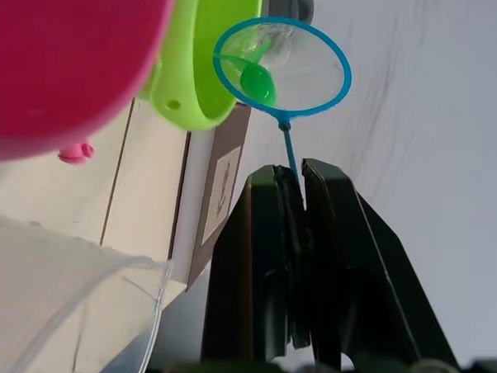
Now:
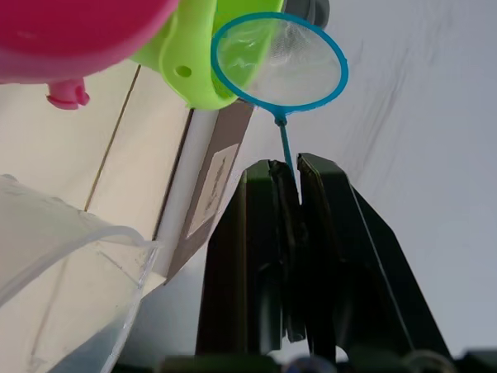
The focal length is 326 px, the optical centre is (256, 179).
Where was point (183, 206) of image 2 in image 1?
[194, 214]
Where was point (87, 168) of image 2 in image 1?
[99, 196]
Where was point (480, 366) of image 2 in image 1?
on the gripper
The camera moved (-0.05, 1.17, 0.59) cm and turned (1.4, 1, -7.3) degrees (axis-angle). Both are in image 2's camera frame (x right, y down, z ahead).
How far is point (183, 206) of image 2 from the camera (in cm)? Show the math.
Match in image 1: (194, 214)
Lens distortion: small
With the camera's turn undone = (194, 214) rotated by (-1.4, -1, 7.3) degrees = (183, 214)
Disparity in y = 214 − 206 = 8 px, too small to triangulate
Depth by eye ≈ 47.3 cm
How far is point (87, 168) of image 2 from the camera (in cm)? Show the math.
Match in image 1: (99, 196)
Lens distortion: small
With the camera's turn undone = (99, 196) rotated by (-1.4, -1, 7.3) degrees = (90, 184)
Disparity in y = 184 − 168 = 16 px
Pixels from centre = 184 − 179 = 5 px
Depth = (focal length × move down − pixels from centre × move ahead) / disparity = (326 × 1.17 − 5 × 0.59) / 16 = (381.42 − 2.95) / 16 = 378.47 / 16 = 23.7 cm
